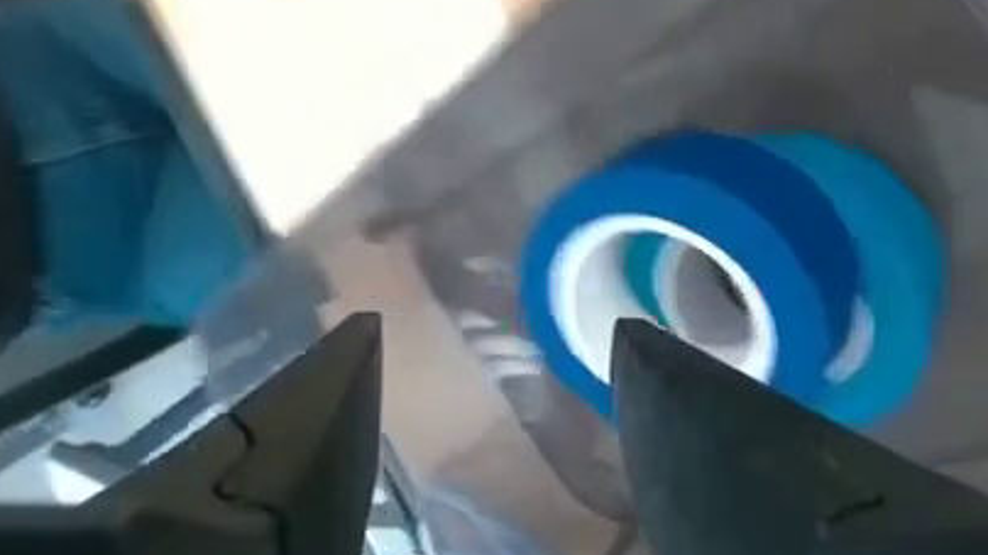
Question: wrist cam says up or down from the tool axis for the blue tape roll @ (703, 191)?
Answer: up

Question: On which side, left or right, of the fingers is the blue tape roll @ (703, 191)?
Answer: right

